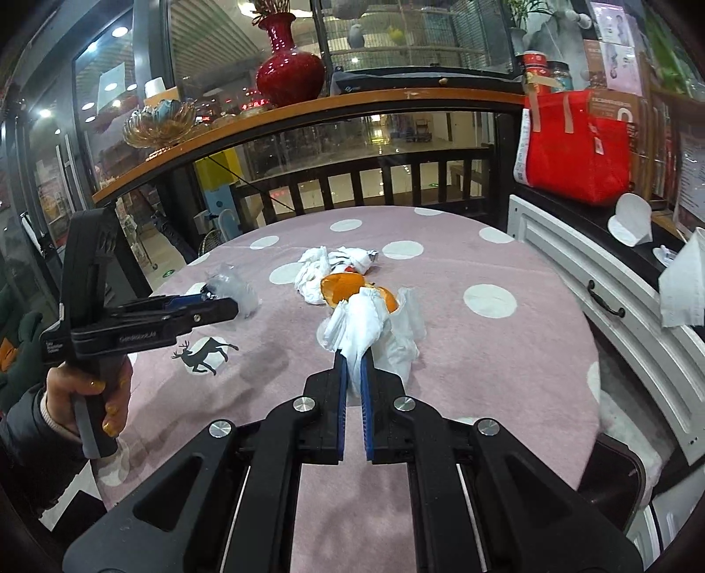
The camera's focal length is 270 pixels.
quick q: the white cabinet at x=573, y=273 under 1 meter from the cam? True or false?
True.
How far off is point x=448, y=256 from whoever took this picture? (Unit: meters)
Around 0.412 meters.
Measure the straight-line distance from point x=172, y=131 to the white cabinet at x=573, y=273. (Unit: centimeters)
Around 107.7 centimeters.
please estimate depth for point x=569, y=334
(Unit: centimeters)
Around 23.2 centimeters.
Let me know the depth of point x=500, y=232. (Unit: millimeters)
Around 451 millimeters.
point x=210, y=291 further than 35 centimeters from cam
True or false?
False.
